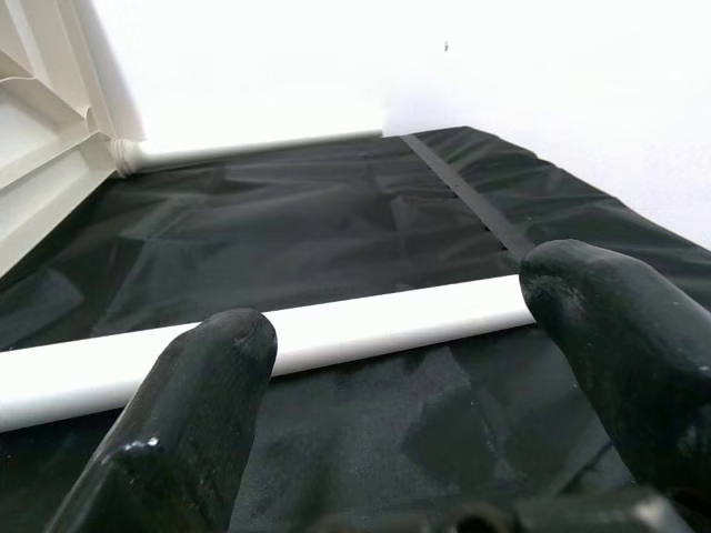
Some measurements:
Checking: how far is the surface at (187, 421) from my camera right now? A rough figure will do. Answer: approximately 6 centimetres
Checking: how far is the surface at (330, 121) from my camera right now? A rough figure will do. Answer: approximately 63 centimetres
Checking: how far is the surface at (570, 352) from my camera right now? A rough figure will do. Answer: approximately 9 centimetres
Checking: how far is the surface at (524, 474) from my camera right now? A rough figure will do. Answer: approximately 18 centimetres
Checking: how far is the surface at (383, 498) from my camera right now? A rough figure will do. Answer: approximately 17 centimetres
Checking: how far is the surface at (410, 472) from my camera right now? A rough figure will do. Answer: approximately 18 centimetres
